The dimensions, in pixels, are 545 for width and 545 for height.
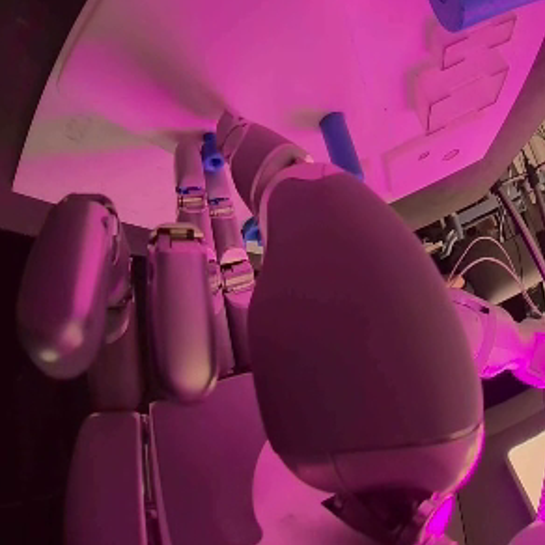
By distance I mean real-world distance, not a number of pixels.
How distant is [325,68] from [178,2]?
81 millimetres

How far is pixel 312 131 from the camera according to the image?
0.162m

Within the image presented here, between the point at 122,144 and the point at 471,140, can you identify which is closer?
the point at 122,144

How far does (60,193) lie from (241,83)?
0.154m

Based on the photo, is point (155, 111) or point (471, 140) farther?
point (471, 140)

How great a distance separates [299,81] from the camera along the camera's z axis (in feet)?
0.393

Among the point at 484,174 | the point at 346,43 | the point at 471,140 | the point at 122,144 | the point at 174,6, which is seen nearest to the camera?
the point at 174,6

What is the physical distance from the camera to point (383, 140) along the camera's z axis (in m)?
0.192

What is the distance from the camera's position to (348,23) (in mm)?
91

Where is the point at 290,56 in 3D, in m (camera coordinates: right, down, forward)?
(0.009, -0.085, 0.105)

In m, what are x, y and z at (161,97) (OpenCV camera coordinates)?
(-0.058, -0.070, 0.108)

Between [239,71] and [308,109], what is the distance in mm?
53

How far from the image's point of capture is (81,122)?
0.341 ft

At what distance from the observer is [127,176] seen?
0.160 meters

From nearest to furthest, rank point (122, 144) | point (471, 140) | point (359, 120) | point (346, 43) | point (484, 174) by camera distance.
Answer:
point (346, 43), point (122, 144), point (359, 120), point (471, 140), point (484, 174)

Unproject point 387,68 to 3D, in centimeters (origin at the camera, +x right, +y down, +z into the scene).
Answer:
(6.9, -9.5, 11.9)

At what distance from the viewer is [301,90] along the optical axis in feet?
0.416

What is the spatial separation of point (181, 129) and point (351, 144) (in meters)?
0.100

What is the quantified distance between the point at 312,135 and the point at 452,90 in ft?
0.340

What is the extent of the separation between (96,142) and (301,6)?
13.1cm

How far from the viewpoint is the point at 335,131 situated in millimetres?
132

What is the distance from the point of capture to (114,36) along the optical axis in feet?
0.235

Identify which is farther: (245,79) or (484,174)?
(484,174)
